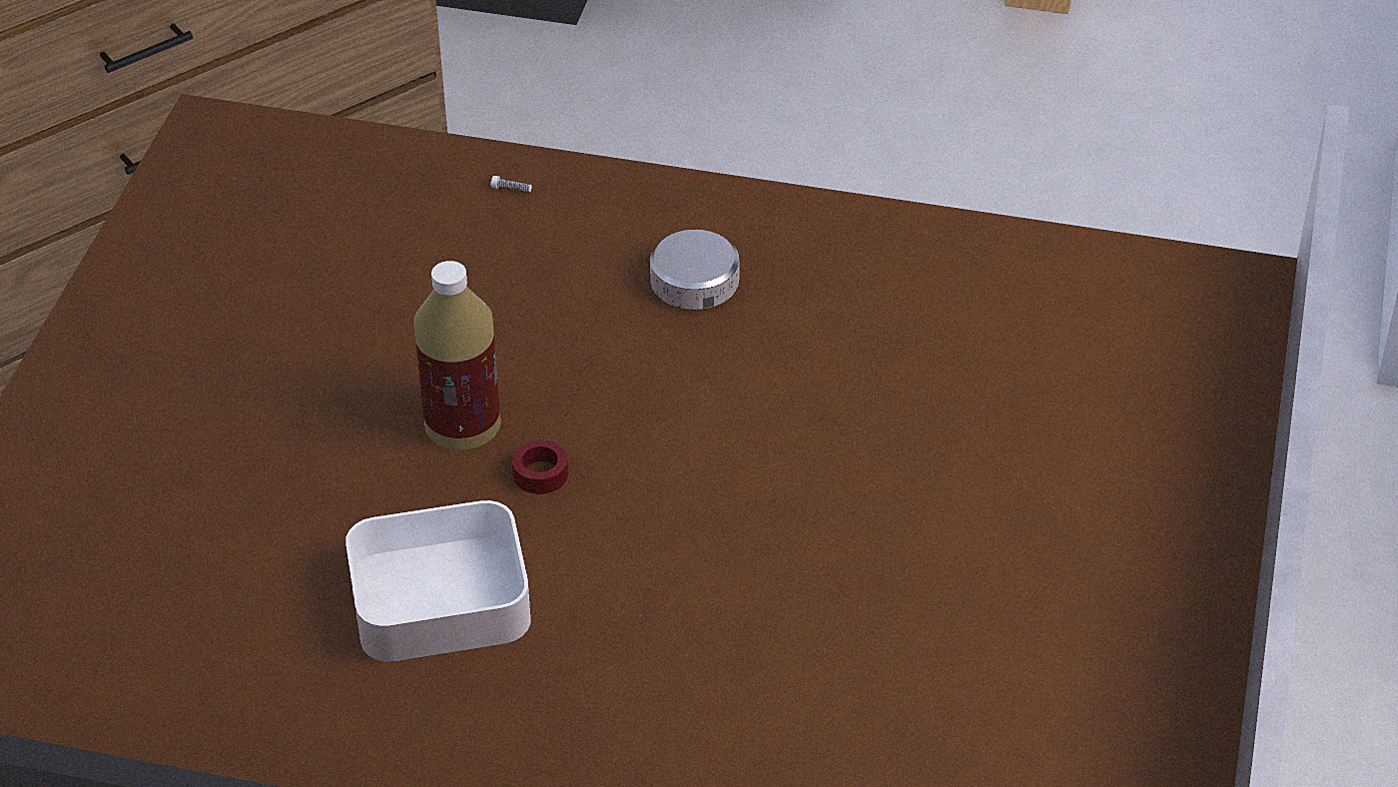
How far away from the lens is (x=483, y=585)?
91.88 inches

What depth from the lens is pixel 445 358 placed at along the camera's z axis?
237.5 cm

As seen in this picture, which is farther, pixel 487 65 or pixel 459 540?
pixel 487 65

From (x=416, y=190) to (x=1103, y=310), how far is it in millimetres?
689

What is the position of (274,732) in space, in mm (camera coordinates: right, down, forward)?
(-347, 277, 2224)

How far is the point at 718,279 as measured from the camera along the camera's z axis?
8.421 feet

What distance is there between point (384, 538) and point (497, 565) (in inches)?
3.94

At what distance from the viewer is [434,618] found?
2252 mm

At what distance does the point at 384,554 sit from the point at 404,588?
44 millimetres

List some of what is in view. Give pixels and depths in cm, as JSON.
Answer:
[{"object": "bottle", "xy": [456, 363], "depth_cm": 237.9}]

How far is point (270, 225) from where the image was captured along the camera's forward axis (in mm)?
2678

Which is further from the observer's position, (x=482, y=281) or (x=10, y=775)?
(x=482, y=281)

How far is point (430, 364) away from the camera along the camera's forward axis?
7.835 ft

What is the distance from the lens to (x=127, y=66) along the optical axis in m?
3.462

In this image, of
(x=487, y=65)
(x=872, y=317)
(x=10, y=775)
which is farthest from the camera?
(x=487, y=65)

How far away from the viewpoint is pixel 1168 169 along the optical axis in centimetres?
416.5

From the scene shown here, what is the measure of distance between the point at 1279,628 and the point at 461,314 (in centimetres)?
75.2

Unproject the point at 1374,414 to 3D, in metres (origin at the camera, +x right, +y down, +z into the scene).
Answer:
(0.938, 0.030, 3.782)
